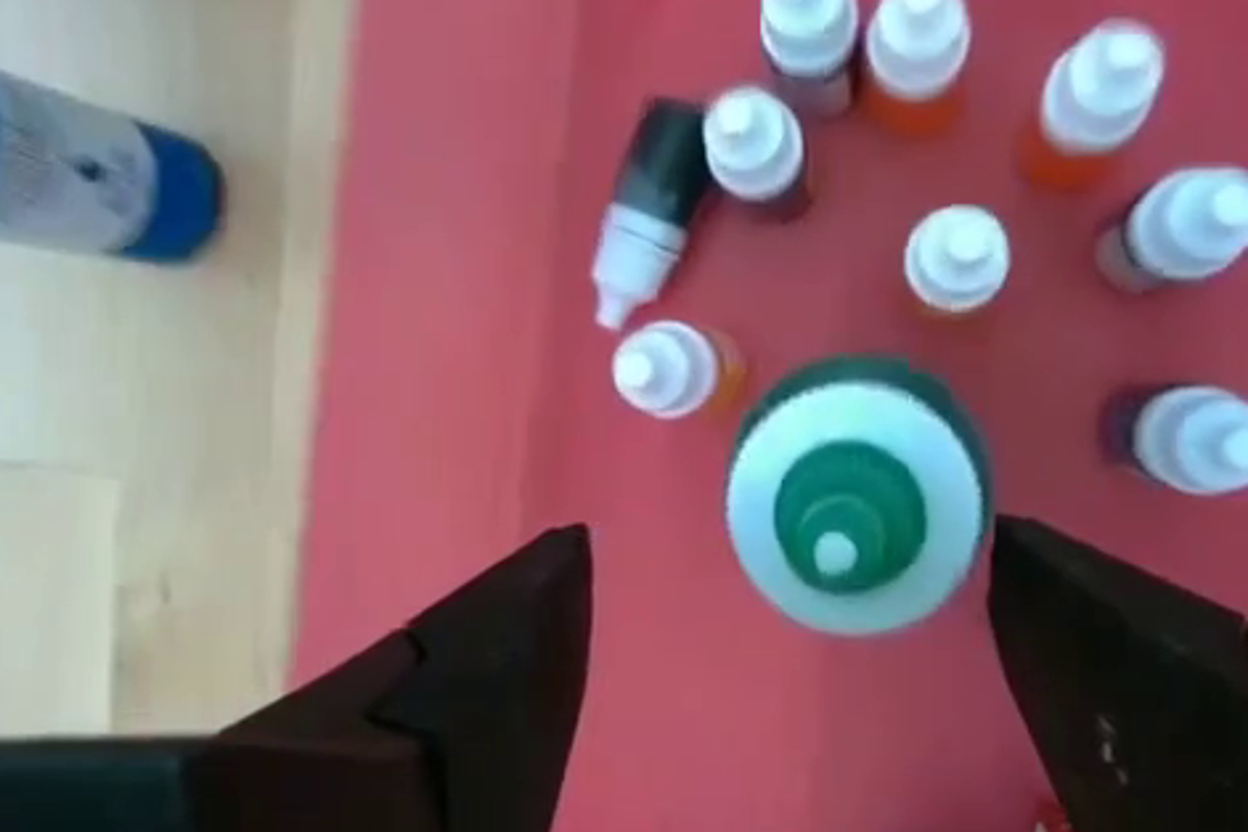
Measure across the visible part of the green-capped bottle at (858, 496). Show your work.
True size ≈ 2.7 cm
Edges: (727, 496), (989, 496)
Size in the image = 989 - 727 = 262 px
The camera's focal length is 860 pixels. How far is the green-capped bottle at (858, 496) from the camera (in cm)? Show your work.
Depth = focal length × true size / size in the image = 860 × 2.7 / 262 = 8.9 cm
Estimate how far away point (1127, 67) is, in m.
0.13
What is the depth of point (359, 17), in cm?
20.4
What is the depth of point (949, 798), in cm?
17.6
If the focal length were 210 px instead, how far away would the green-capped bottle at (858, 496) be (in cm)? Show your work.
Depth = focal length × true size / size in the image = 210 × 2.7 / 262 = 2.2 cm
